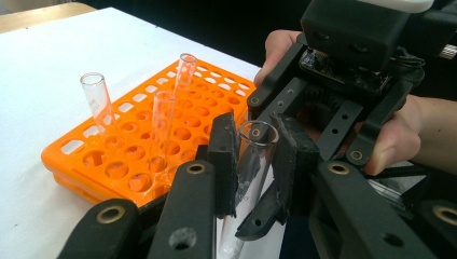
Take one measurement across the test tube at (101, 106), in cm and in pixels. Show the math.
Actual size: about 1.5 cm
Opposite edges: (92, 110), (111, 104)
Size in the image = sqrt((111 - 92)^2 + (110 - 104)^2) = 20 px
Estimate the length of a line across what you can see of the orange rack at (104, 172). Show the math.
Actual size: about 24.3 cm
Opposite edges: (74, 190), (243, 78)
Size in the image = sqrt((243 - 74)^2 + (190 - 78)^2) = 203 px
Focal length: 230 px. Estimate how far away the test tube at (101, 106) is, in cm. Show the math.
Depth = focal length * actual size / size in the image = 230 * 1.5 / 20 = 17.2 cm
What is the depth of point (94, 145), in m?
0.202
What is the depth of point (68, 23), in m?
0.439
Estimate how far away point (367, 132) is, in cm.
12.9
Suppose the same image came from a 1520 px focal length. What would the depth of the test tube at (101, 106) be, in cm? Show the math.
Depth = focal length * actual size / size in the image = 1520 * 1.5 / 20 = 114.0 cm
